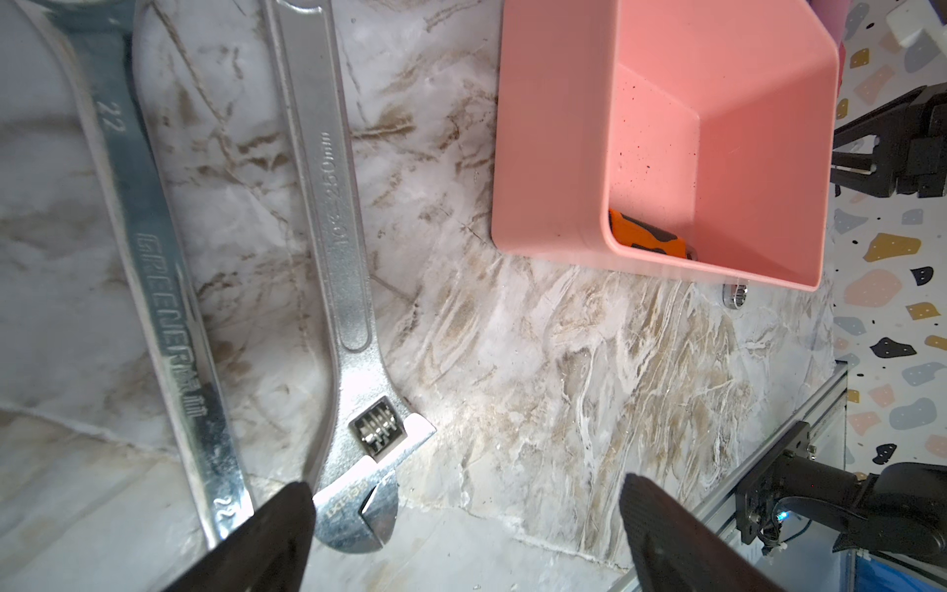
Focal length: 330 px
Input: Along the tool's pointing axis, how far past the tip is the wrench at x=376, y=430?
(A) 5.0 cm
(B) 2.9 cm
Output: (A)
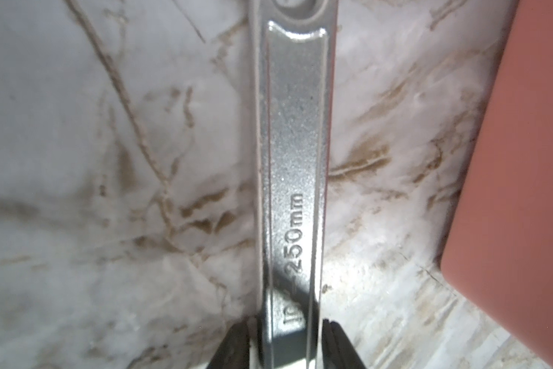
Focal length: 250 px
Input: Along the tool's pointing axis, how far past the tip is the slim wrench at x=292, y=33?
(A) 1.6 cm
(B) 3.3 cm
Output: (A)
